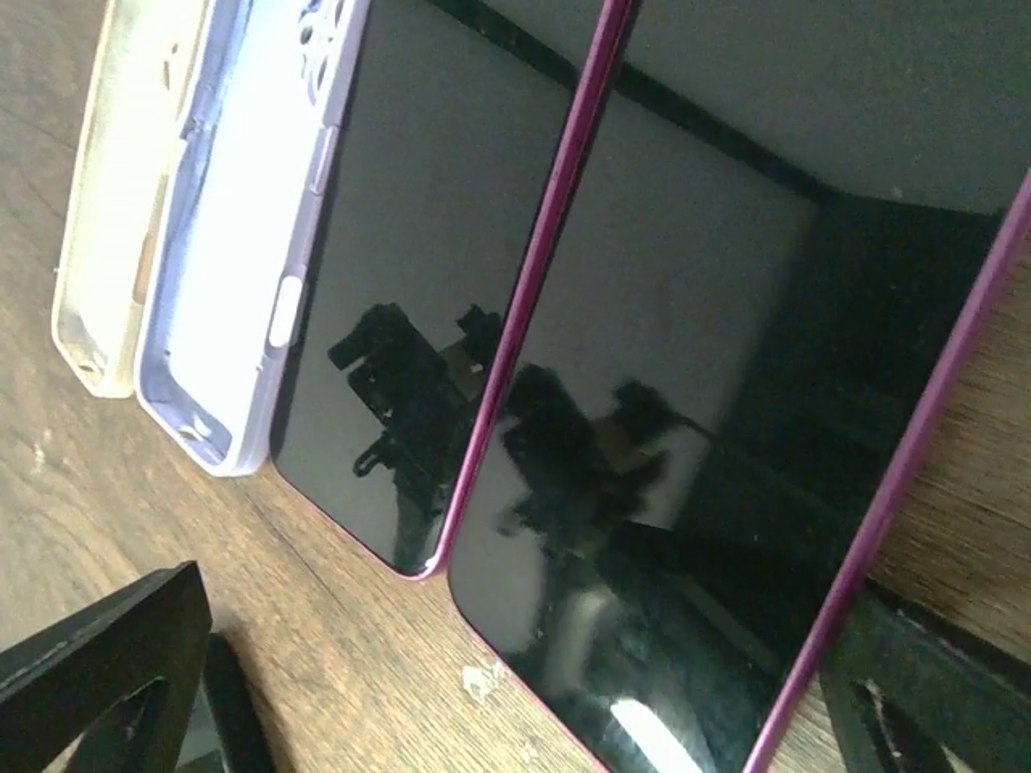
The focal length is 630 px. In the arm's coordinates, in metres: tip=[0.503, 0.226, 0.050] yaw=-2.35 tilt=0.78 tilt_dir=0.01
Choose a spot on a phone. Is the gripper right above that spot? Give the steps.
Phone: pixel (790, 242)
Going straight down, the gripper lands at: (595, 584)
Error right in the picture ≈ 0.036 m
Error up in the picture ≈ 0.056 m
Picture right, in the arm's axes = (cos(yaw), sin(yaw)) = (cos(-2.35), sin(-2.35)) = (-0.703, -0.711)
Picture up, in the arm's axes = (-sin(yaw), cos(yaw)) = (0.711, -0.703)
Move = error right × picture right + error up × picture up = 0.036 × (-0.703, -0.711) + 0.056 × (0.711, -0.703) = (0.015, -0.065) m
Target = tip + move = (0.503, 0.226) + (0.015, -0.065) = (0.518, 0.161) m
Length of the move = √(0.015² + (-0.065)²) = 0.067 m
Lined up (within 0.02 m)? 0.067 ≥ 0.02, so no
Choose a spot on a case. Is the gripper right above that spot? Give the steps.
Case: pixel (152, 47)
Going straight down, the gripper lands at: (595, 584)
Error right in the picture ≈ -0.181 m
Error up in the picture ≈ 0.170 m
Picture right, in the arm's axes = (cos(yaw), sin(yaw)) = (cos(-2.35), sin(-2.35)) = (-0.703, -0.711)
Picture up, in the arm's axes = (-sin(yaw), cos(yaw)) = (0.711, -0.703)
Move = error right × picture right + error up × picture up = -0.181 × (-0.703, -0.711) + 0.170 × (0.711, -0.703) = (0.248, 0.009) m
Target = tip + move = (0.503, 0.226) + (0.248, 0.009) = (0.751, 0.235) m
Length of the move = √(0.248² + 0.009²) = 0.248 m
Lined up (within 0.02 m)? 0.248 ≥ 0.02, so no
